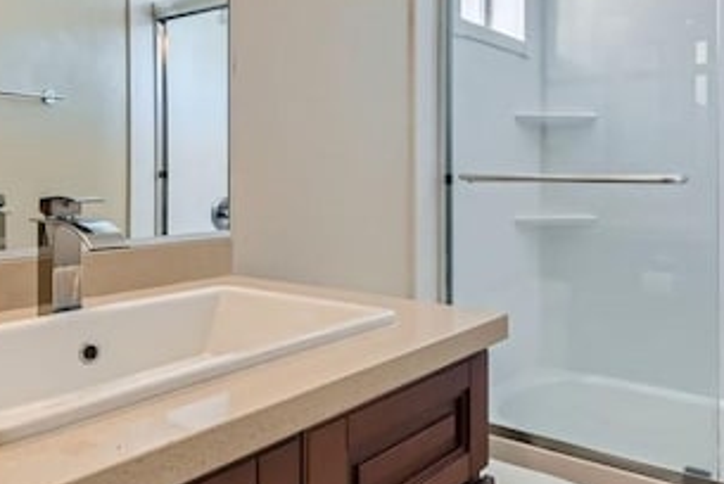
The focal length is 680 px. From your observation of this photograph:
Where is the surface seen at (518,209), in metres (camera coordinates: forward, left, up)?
(2.50, -0.58, 0.13)

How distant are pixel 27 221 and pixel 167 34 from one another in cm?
46

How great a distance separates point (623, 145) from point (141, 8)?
1756mm

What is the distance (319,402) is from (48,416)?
9.7 inches

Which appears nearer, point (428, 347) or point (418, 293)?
point (428, 347)

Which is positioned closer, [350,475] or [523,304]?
[350,475]

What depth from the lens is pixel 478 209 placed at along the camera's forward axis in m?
2.32

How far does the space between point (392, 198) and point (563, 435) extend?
0.92 m

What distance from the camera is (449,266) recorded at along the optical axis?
2186mm

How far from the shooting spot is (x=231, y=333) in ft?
3.79

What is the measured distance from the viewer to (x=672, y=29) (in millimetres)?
2264

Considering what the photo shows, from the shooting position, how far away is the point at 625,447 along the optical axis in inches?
82.3

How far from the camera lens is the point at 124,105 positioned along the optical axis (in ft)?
4.19

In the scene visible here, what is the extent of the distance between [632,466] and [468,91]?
1.22 meters

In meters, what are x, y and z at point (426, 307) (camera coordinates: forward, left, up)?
(1.09, -0.10, -0.10)

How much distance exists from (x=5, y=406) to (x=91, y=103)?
577mm

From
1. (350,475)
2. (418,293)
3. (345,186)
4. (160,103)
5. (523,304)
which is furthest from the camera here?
(523,304)

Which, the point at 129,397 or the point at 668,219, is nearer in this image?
the point at 129,397

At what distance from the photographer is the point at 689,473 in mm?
1767

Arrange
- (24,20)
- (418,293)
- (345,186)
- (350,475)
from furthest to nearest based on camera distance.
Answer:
(418,293)
(345,186)
(24,20)
(350,475)

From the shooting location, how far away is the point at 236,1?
1418 millimetres

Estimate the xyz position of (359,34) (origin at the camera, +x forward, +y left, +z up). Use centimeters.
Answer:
(178, 0, 56)

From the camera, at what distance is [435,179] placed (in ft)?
6.96
